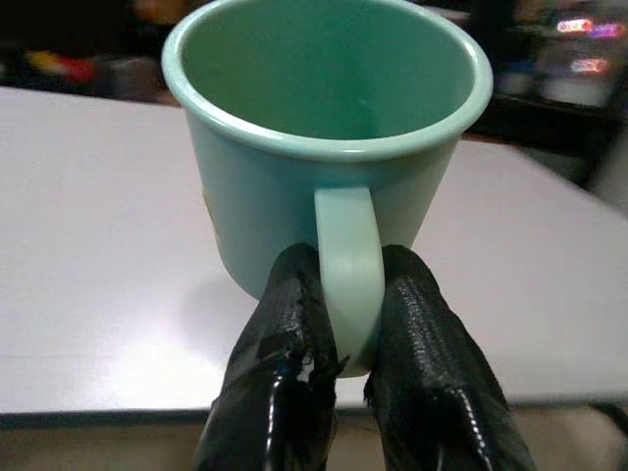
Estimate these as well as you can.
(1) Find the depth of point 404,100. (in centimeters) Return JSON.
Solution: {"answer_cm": 13.8}
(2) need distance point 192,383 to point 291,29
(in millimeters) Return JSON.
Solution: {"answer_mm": 213}
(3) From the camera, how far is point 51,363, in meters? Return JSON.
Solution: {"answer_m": 0.247}
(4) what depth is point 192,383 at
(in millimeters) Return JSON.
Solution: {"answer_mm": 249}
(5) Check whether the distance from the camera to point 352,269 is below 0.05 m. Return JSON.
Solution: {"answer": false}
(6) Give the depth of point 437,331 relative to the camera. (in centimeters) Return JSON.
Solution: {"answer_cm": 6.3}
